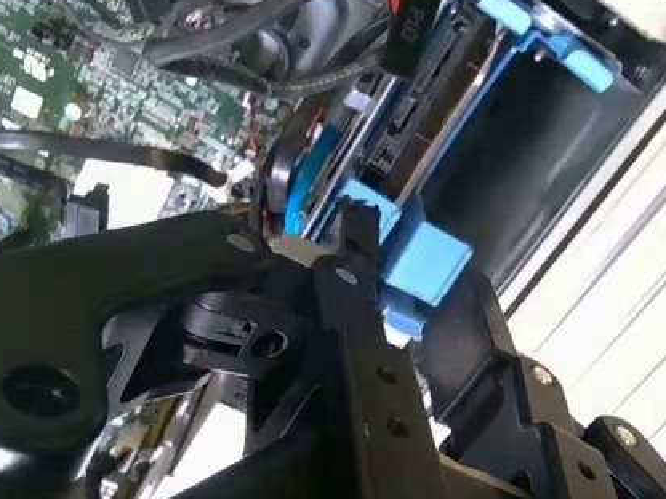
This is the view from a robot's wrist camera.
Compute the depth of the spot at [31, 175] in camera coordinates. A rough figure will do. About 20 centimetres from the camera.
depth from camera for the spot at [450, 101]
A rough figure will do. That's 21 centimetres.
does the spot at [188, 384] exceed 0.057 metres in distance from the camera yes
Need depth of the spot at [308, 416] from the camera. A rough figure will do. I'd say 10 centimetres.
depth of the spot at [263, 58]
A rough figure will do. Roughly 34 centimetres from the viewpoint.
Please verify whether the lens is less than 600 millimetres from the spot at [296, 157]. yes
